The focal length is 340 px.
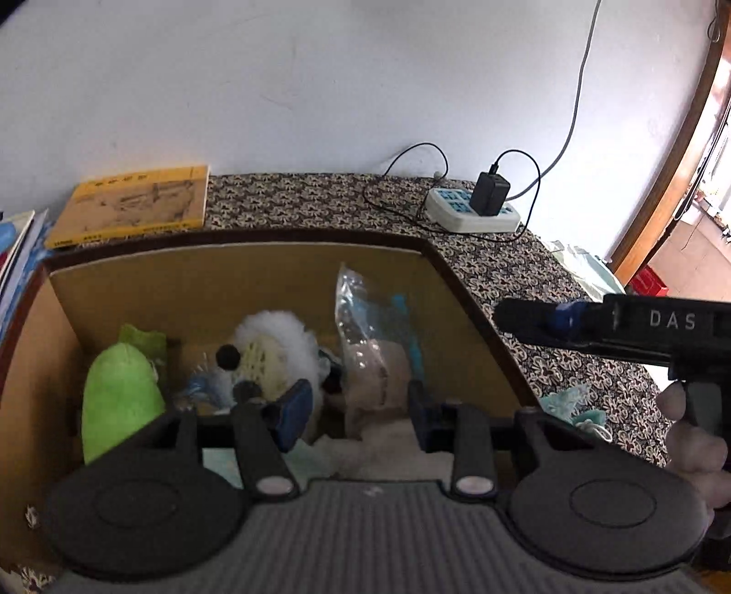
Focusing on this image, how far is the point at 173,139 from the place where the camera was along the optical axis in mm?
431

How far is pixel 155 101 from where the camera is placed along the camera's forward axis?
37.1 cm

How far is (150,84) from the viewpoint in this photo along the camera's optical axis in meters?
0.35

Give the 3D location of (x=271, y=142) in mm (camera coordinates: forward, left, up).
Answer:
(509, 178, 273)

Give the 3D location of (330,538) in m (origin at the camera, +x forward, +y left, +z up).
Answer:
(0.045, 0.008, -0.038)

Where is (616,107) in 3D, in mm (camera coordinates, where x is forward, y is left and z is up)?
(672, -689, 567)

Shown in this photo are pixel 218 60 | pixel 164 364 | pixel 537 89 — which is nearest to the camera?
pixel 164 364

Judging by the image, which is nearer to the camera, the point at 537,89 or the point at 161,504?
the point at 161,504

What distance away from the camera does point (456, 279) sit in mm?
245

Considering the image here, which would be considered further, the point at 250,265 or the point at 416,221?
the point at 416,221

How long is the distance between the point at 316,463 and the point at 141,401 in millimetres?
107

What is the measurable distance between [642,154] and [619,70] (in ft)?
1.38

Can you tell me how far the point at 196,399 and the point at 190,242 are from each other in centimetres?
11.9

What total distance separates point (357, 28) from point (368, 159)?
256 mm

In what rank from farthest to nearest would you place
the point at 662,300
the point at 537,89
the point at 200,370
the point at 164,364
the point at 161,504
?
the point at 537,89 → the point at 200,370 → the point at 164,364 → the point at 662,300 → the point at 161,504

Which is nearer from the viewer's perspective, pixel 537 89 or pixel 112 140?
pixel 112 140

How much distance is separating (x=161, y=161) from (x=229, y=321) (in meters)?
0.39

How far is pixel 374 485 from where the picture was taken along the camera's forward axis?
0.06 m

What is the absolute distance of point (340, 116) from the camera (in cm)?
52.1

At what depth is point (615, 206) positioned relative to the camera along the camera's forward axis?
3.326 ft

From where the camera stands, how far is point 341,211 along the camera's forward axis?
0.49m

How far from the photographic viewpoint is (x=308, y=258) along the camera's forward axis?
25.6 cm

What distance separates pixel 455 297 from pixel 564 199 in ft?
2.83
